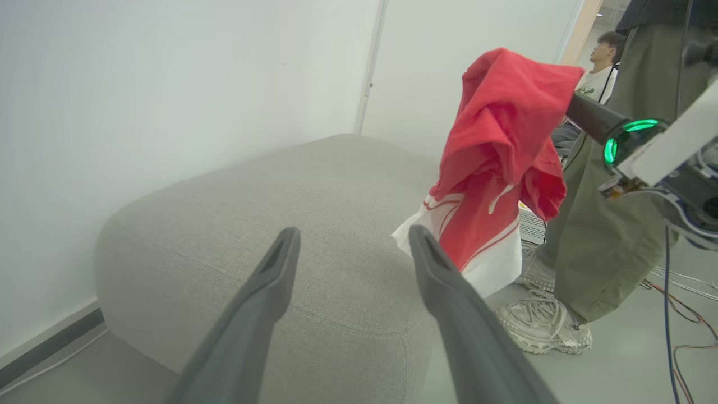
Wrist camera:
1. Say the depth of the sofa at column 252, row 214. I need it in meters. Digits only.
0.460
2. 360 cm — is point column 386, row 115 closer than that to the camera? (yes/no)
Yes
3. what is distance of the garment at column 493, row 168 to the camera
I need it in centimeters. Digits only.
19.9
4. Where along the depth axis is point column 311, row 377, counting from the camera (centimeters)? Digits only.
32.7
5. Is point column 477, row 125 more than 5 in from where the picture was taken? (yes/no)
Yes
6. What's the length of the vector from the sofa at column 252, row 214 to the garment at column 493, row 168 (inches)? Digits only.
15.1
